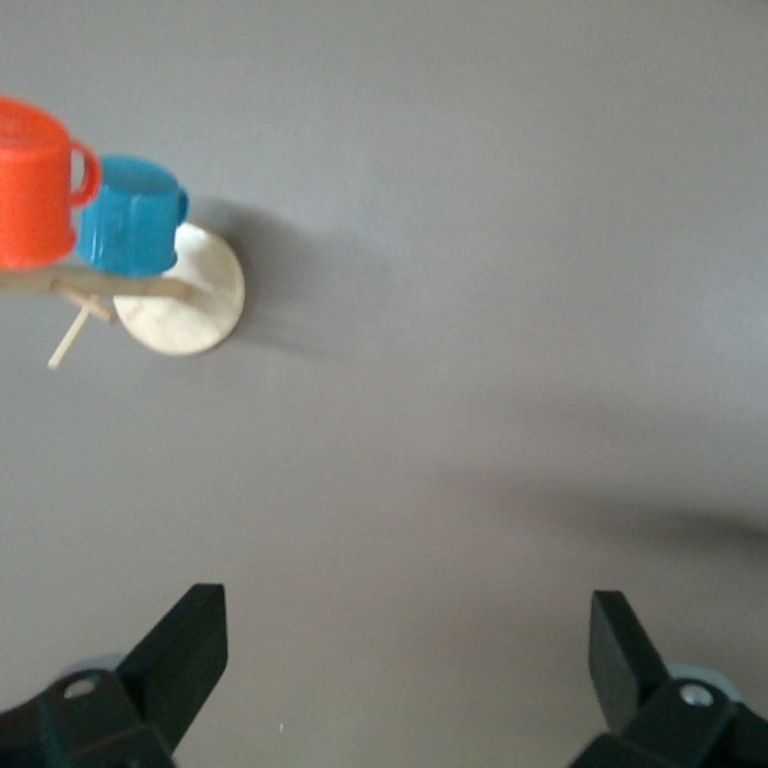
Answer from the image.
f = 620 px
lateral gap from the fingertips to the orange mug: 227 millimeters left
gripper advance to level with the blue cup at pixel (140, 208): 310 millimeters
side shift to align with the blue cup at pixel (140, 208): 220 millimeters left
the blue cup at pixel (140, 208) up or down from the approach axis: up
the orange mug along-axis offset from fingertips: 177 millimeters
